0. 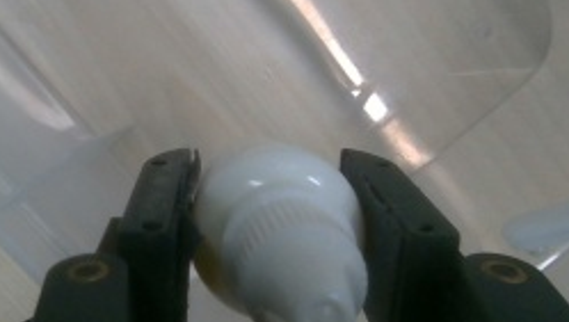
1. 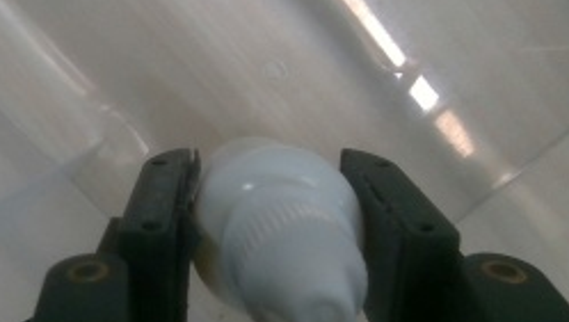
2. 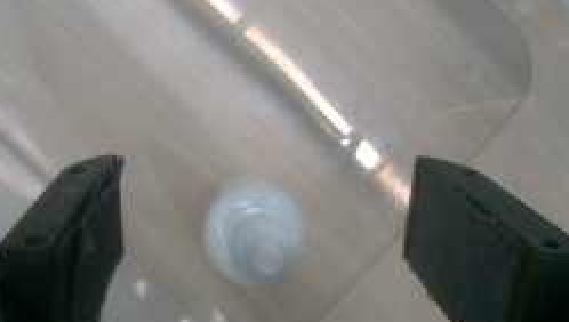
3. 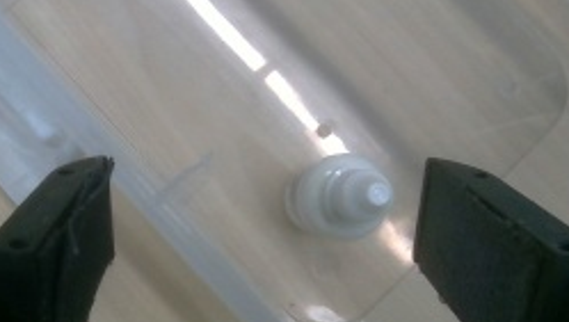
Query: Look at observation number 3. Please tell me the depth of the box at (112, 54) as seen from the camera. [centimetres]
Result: 22.0 cm
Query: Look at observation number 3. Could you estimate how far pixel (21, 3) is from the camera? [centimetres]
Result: 21.5 cm
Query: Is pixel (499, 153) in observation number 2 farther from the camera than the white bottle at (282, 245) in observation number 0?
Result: yes
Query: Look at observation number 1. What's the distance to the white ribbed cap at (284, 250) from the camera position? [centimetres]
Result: 7.2 cm
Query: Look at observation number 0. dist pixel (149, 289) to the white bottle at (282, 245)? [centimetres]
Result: 2.1 cm
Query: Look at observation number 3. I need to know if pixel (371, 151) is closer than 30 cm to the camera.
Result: yes
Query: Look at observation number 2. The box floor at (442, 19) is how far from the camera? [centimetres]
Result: 21.3 cm
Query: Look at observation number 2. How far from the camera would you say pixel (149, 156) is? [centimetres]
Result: 19.4 cm
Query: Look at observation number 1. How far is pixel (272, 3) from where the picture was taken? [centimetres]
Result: 14.3 cm
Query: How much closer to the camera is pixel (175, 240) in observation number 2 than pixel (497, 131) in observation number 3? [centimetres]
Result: 5.2 cm
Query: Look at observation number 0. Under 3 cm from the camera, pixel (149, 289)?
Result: no
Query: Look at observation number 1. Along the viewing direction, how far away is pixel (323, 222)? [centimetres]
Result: 7.6 cm
